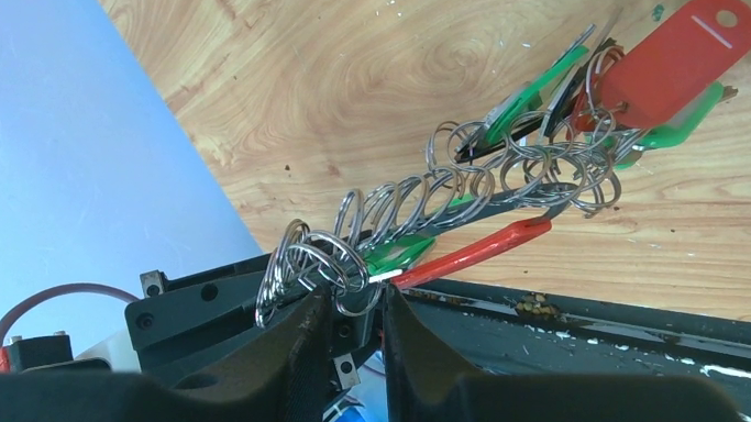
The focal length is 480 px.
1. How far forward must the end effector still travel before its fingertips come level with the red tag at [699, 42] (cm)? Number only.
5.1
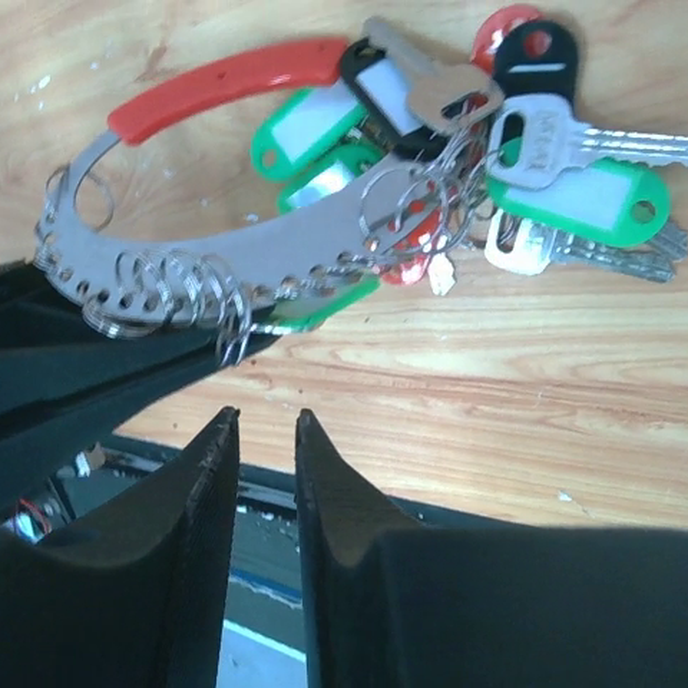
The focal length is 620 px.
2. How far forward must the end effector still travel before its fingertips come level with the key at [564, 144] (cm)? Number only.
6.2
